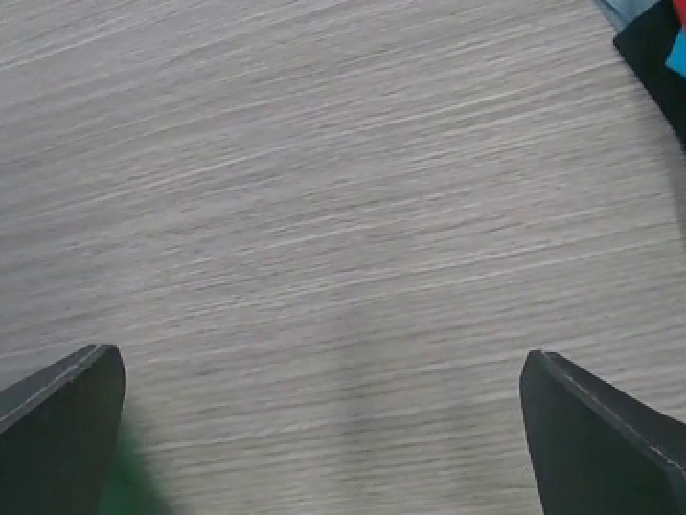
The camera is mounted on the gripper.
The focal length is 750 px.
Operator: What's the depth to the surface at (286, 330) in inches? No need to be exact.
Robot: 12 inches.
Operator: What's the length of the vector from the surface at (340, 374) to the surface at (447, 295) in inches? No need to be exact.
Robot: Around 2 inches, point to point.
Operator: Which is nearer to the camera, would you say: the surface at (351, 414) or the surface at (77, 52)?
Robot: The closer one is the surface at (351, 414).
Operator: Can you tell how far the surface at (642, 362) is from the camera in inches? No need to be exact.
Robot: 10 inches, roughly.
Operator: What's the distance from my viewpoint to the surface at (447, 295) in inches? No need to be exact.
Robot: Estimated at 11 inches.
Operator: How far does the surface at (131, 339) lie from the point of view of this shot in inches? No need to be exact.
Robot: 13 inches.
Operator: Compute the depth of the surface at (340, 374) in camera coordinates. Answer in inches. No need to be exact.
Robot: Close to 11 inches.
